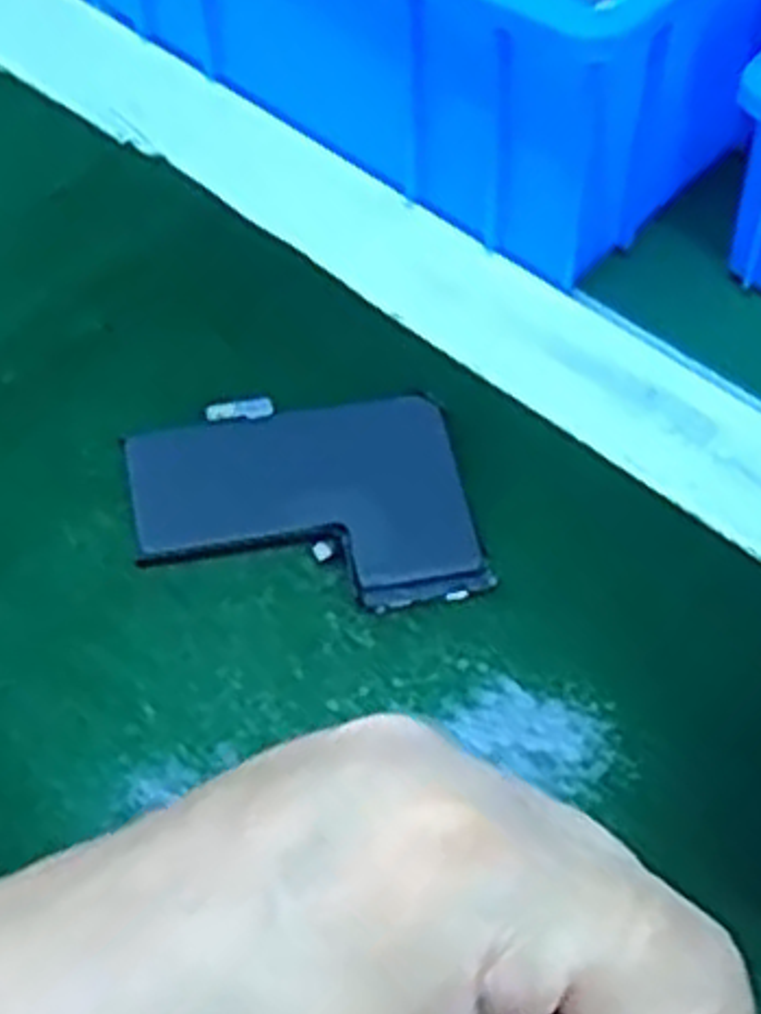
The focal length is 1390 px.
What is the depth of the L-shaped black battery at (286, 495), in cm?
32.4
